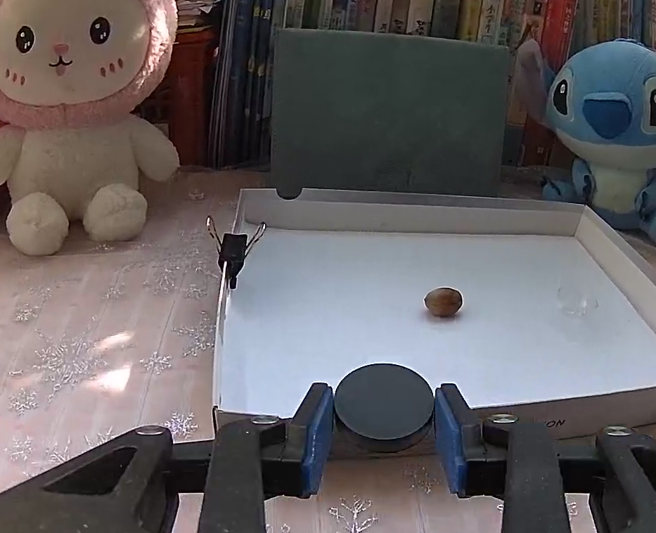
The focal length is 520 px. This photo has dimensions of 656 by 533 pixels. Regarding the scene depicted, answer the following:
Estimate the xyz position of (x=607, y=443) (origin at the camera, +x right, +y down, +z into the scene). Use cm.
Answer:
(5.2, 3.4, 8.5)

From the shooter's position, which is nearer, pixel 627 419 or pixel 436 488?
pixel 436 488

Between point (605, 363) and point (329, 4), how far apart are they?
0.404 meters

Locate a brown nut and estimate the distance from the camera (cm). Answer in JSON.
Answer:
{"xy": [445, 302], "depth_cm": 32.4}

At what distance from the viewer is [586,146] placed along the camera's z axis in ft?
1.455

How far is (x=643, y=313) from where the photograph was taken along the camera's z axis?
34.1 cm

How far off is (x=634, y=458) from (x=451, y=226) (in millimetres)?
358

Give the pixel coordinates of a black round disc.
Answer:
(385, 406)

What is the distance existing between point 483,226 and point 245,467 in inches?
14.94

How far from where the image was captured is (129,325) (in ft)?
0.985

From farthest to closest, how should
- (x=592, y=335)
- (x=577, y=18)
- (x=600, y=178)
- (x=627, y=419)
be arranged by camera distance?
(x=577, y=18), (x=600, y=178), (x=592, y=335), (x=627, y=419)

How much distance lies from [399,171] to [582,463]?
40.0cm

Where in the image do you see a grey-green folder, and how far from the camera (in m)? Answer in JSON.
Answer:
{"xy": [391, 107], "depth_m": 0.448}

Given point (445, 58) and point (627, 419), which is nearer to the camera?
point (627, 419)

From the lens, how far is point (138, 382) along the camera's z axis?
0.264 meters

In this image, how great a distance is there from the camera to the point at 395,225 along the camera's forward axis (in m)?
0.420

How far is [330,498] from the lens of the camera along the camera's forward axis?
8.50 inches

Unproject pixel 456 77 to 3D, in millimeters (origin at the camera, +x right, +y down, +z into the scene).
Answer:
(113, -171, 444)

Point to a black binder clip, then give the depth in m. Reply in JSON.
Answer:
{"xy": [234, 249], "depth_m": 0.320}

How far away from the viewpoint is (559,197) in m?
0.482

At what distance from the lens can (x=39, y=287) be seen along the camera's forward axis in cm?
32.0
